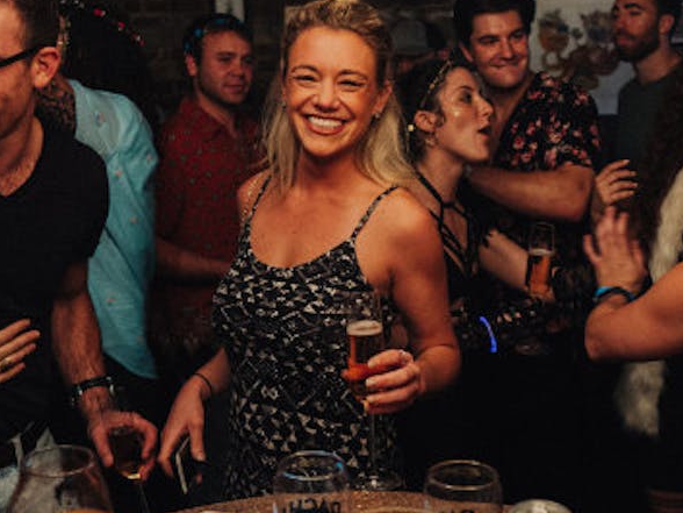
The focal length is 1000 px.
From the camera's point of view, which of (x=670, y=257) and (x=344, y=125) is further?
(x=670, y=257)

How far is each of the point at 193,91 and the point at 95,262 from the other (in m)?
1.14

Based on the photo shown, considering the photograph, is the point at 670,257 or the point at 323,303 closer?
the point at 323,303

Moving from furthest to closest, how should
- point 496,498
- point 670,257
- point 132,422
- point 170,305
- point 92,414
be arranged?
point 170,305 → point 670,257 → point 92,414 → point 132,422 → point 496,498

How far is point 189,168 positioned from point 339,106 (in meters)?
1.56

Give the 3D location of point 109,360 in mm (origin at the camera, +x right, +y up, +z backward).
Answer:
(-751, -333, -3327)

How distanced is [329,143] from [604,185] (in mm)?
1097

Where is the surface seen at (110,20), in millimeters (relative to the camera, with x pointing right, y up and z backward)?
(-1150, 1180, -4987)

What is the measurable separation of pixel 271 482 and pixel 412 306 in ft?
1.61

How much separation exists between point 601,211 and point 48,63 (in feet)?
5.54

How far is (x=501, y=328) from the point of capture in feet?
9.77

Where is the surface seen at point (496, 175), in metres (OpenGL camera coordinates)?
(0.49, 0.26, -3.11)

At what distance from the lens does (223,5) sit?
575cm

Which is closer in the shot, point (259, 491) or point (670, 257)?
point (259, 491)

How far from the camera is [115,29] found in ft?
14.5

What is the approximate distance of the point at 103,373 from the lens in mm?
2526

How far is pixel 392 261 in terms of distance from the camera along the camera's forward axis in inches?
86.2

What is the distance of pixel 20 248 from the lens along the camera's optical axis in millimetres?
2274

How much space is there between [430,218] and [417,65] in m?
1.11

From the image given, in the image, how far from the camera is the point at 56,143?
2433 millimetres

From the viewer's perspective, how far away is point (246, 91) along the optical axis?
3.92 m

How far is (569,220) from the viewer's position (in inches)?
122

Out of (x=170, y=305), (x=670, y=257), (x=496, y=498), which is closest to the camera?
(x=496, y=498)
